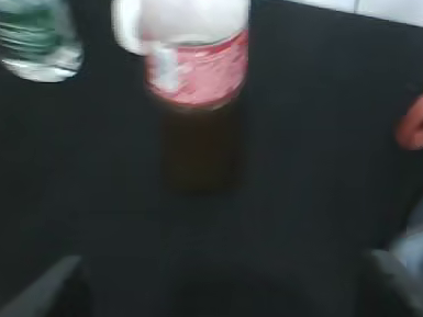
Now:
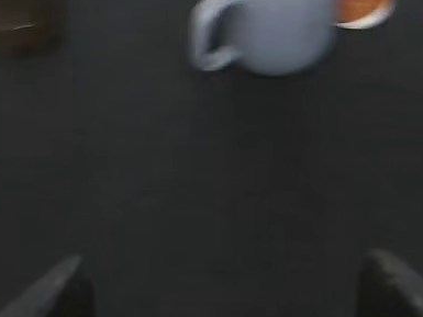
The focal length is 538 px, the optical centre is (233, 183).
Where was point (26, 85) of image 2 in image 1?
[194, 247]
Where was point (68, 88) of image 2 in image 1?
[234, 266]
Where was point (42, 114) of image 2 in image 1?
[202, 293]
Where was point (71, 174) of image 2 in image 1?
out of view
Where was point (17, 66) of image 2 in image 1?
[189, 218]
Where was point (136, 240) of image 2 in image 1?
out of view
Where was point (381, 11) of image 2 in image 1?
out of view
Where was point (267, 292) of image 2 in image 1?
out of view
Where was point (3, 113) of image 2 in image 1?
[166, 278]
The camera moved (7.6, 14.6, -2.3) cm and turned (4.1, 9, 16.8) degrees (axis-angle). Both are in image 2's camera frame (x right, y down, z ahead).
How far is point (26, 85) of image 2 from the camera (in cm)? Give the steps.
Match in image 1: (194, 247)
Lens distortion: small
With the camera's turn undone = (194, 247) rotated by (-4.1, -9, -16.8) degrees = (134, 309)
Disparity in y = 309 - 85 = 224 px
Pixels from centre = 309 - 183 = 126 px
Depth = (focal length * move down - pixels from centre * move ahead) / disparity = (538 * 14.6 - 126 * (-2.3)) / 224 = (7854.8 - (-289.8)) / 224 = 8144.6 / 224 = 36.4 cm
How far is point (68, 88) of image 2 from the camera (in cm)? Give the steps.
Match in image 1: (234, 266)
Lens distortion: small
With the camera's turn undone = (234, 266) rotated by (-4.1, -9, -16.8) degrees = (180, 315)
Disparity in y = 315 - 88 = 227 px
Pixels from centre = 315 - 183 = 132 px
Depth = (focal length * move down - pixels from centre * move ahead) / disparity = (538 * 14.6 - 132 * (-2.3)) / 227 = (7854.8 - (-303.6)) / 227 = 8158.4 / 227 = 35.9 cm
